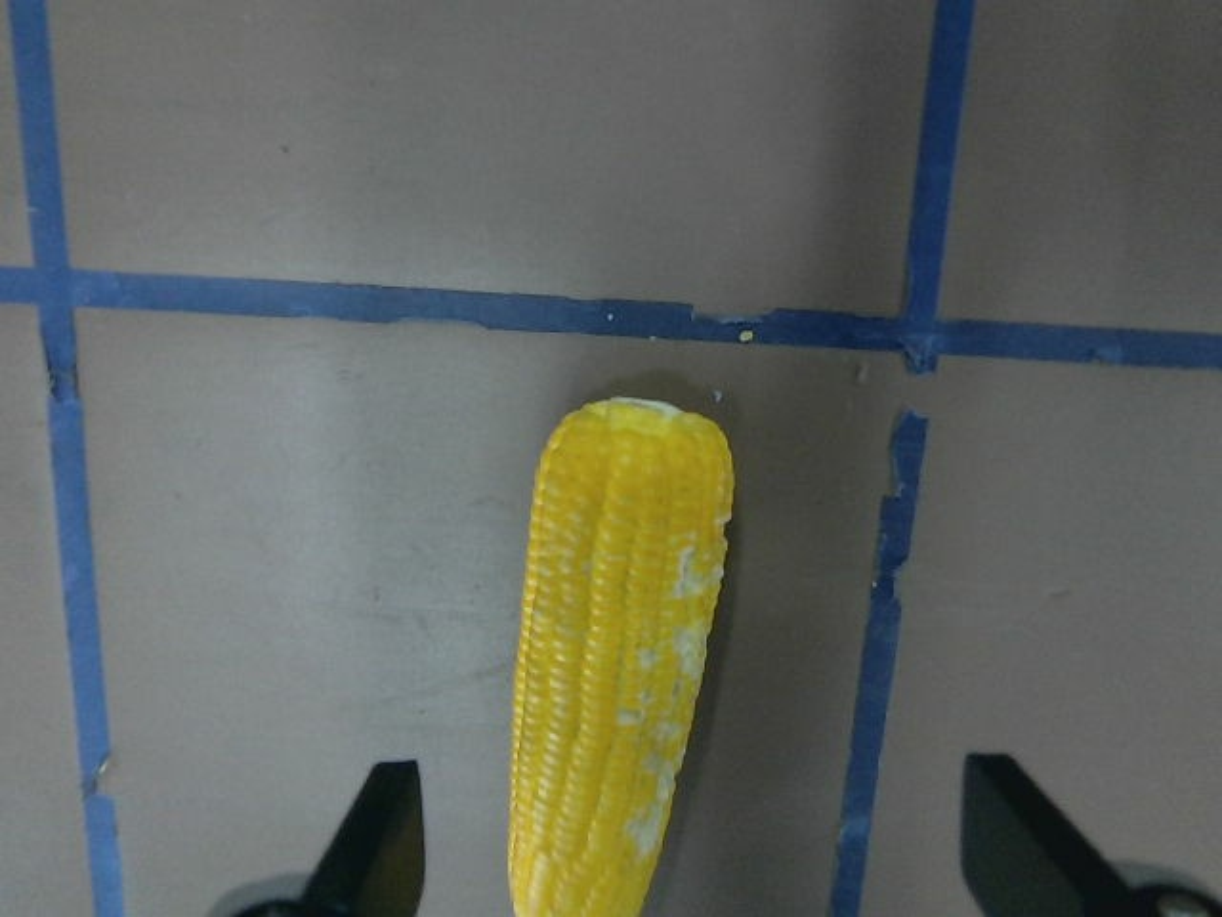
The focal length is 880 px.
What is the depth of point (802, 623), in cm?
26.7
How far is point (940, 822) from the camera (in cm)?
28.1
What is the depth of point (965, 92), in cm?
23.1
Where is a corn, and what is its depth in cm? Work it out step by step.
Position in the image: (634, 482)
Edge pixels: (518, 651), (702, 671)
Apparent size = √((702 − 518)² + (671 − 651)²) = 185 px
Actual size ≈ 5.0 cm
Depth = focal length × actual size / apparent size = 880 × 5.0 / 185 = 23.8 cm
